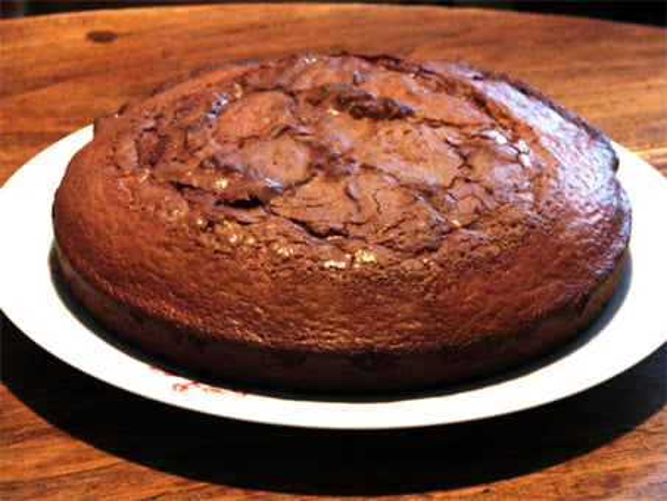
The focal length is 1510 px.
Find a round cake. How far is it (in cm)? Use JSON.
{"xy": [345, 221], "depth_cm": 60.4}
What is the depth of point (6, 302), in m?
0.634
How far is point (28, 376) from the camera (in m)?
0.636
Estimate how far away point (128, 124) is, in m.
0.684
